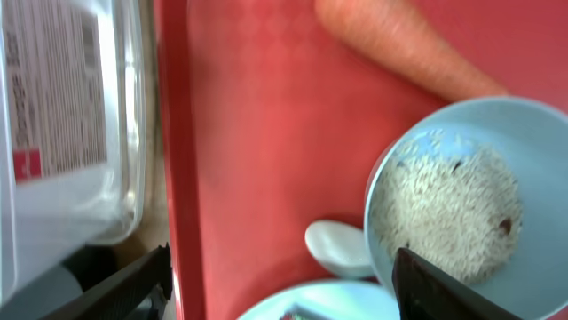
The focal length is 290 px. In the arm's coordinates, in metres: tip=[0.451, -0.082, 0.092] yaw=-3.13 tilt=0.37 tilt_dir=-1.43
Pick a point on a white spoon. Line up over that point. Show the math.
White spoon: at (334, 239)
Where the gripper would land: (290, 199)
Error right in the image ≈ 0.029 m
Error up in the image ≈ -0.024 m
Image right, in the arm's axes = (cos(yaw), sin(yaw)) = (cos(-3.13), sin(-3.13)) = (-1.000, -0.012)
Image up, in the arm's axes = (-sin(yaw), cos(yaw)) = (0.012, -1.000)
Move = error right * image right + error up * image up = 0.029 * (-1.000, -0.012) + (-0.024) * (0.012, -1.000) = (-0.029, 0.024) m
Goal = tip + move = (0.451, -0.082) + (-0.029, 0.024) = (0.422, -0.058) m
Length of the move = sqrt((-0.029)^2 + 0.024^2) = 0.038 m
Lined up before the move (within 0.02 m)? 0.038 >= 0.02, so no
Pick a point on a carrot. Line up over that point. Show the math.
Carrot: at (383, 27)
Where the gripper would land: (290, 199)
Error right in the image ≈ 0.047 m
Error up in the image ≈ 0.097 m
Image right, in the arm's axes = (cos(yaw), sin(yaw)) = (cos(-3.13), sin(-3.13)) = (-1.000, -0.012)
Image up, in the arm's axes = (-sin(yaw), cos(yaw)) = (0.012, -1.000)
Move = error right * image right + error up * image up = 0.047 * (-1.000, -0.012) + 0.097 * (0.012, -1.000) = (-0.046, -0.098) m
Goal = tip + move = (0.451, -0.082) + (-0.046, -0.098) = (0.405, -0.180) m
Length of the move = sqrt((-0.046)^2 + (-0.098)^2) = 0.108 m
Lined up before the move (within 0.02 m)? 0.108 >= 0.02, so no
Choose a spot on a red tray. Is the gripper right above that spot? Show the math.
Red tray: at (287, 112)
Where the gripper would land: (290, 199)
Error right in the image ≈ -0.002 m
Error up in the image ≈ 0.057 m
Image right, in the arm's axes = (cos(yaw), sin(yaw)) = (cos(-3.13), sin(-3.13)) = (-1.000, -0.012)
Image up, in the arm's axes = (-sin(yaw), cos(yaw)) = (0.012, -1.000)
Move = error right * image right + error up * image up = -0.002 * (-1.000, -0.012) + 0.057 * (0.012, -1.000) = (0.003, -0.057) m
Goal = tip + move = (0.451, -0.082) + (0.003, -0.057) = (0.454, -0.139) m
Length of the move = sqrt(0.003^2 + (-0.057)^2) = 0.057 m
Lined up (within 0.02 m)? 0.057 >= 0.02, so no
